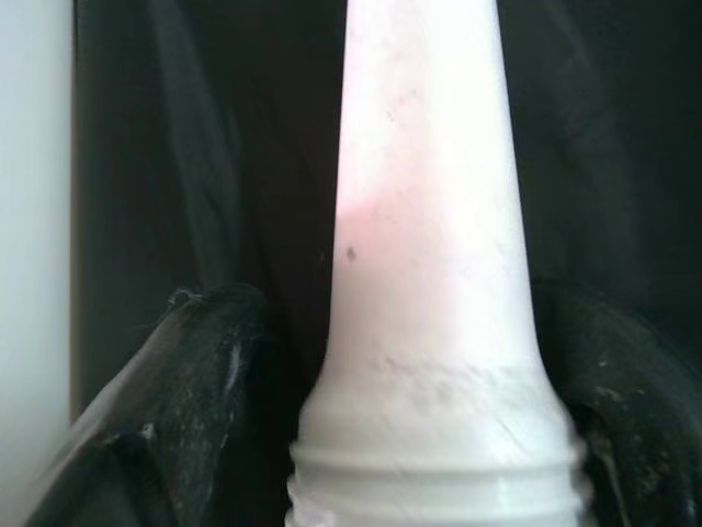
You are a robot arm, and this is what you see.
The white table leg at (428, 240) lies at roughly 7 centimetres from the camera.
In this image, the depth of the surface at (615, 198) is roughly 10 centimetres.
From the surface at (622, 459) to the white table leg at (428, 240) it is 4 centimetres.
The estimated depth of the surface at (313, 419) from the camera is 7 centimetres.
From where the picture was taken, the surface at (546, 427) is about 7 centimetres away.
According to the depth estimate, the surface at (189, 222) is 12 centimetres from the camera.
